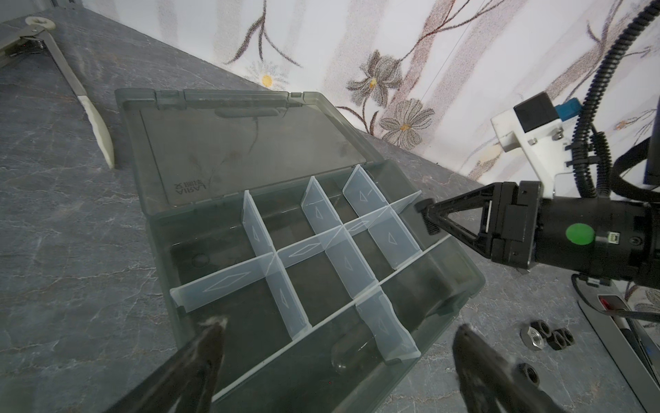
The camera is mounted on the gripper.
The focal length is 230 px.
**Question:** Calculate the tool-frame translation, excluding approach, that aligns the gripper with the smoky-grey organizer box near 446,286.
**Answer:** 0.150 meters to the right; 0.145 meters down

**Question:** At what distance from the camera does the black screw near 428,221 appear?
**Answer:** 0.267 meters

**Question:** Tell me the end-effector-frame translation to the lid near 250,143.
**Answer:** 0.117 meters to the left; 0.014 meters up; 0.262 meters forward

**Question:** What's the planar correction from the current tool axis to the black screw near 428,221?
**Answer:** 0.108 meters to the right; 0.049 meters down

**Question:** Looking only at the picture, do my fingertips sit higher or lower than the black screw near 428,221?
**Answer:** lower

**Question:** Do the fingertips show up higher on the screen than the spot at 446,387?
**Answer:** yes

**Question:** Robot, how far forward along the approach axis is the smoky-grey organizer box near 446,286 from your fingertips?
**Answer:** 0.169 meters

